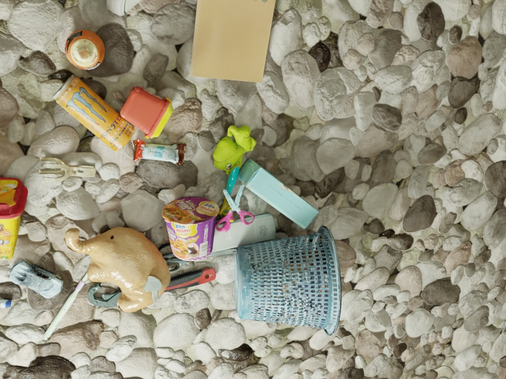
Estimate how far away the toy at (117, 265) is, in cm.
95.5
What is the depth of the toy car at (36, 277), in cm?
94.9
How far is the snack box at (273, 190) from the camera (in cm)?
100.5
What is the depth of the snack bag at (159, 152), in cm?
93.6
